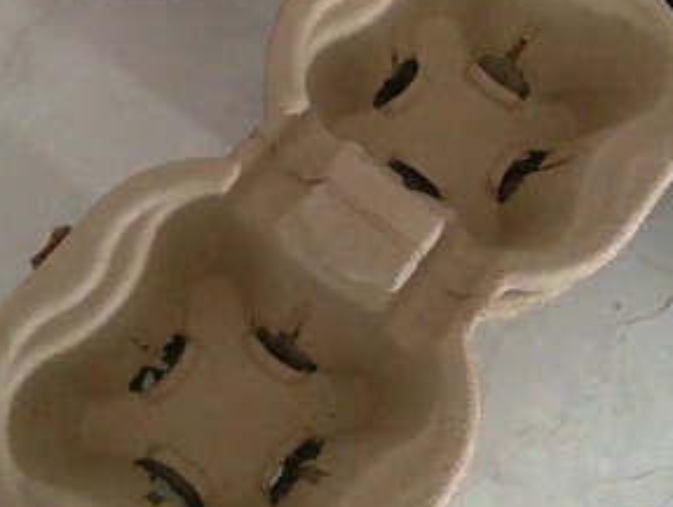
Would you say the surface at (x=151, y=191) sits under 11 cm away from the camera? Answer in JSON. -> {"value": false}
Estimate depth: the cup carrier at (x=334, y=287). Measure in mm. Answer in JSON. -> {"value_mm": 225}
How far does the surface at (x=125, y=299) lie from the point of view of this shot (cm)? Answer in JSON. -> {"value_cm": 22.2}
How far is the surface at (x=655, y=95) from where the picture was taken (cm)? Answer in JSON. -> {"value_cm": 25.2}
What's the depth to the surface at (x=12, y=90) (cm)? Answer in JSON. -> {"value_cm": 30.9}
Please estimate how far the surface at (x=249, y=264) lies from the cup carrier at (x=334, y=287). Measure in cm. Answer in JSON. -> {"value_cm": 3.0}
